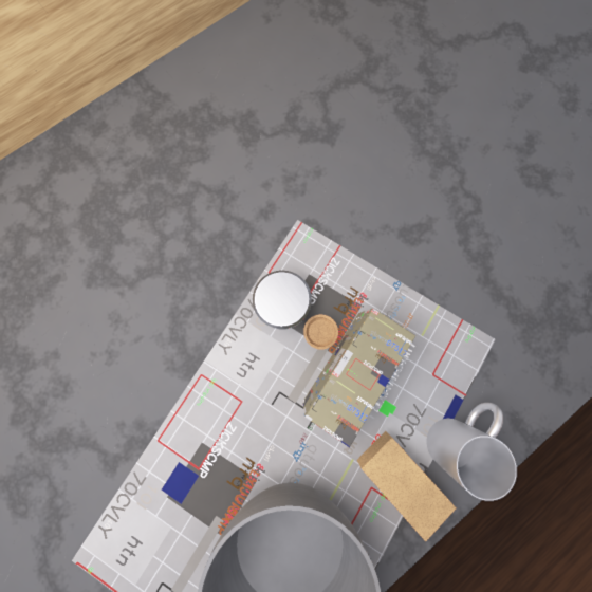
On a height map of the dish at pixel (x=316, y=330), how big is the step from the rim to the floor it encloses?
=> about 0.6cm
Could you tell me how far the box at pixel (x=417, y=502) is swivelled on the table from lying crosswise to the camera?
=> about 47°
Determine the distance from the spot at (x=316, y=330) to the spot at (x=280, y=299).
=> about 7.6cm
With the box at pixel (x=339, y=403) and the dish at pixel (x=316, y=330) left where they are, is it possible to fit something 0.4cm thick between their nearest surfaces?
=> yes
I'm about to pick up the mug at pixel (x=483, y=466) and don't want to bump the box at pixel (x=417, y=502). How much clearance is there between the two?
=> about 2.2cm
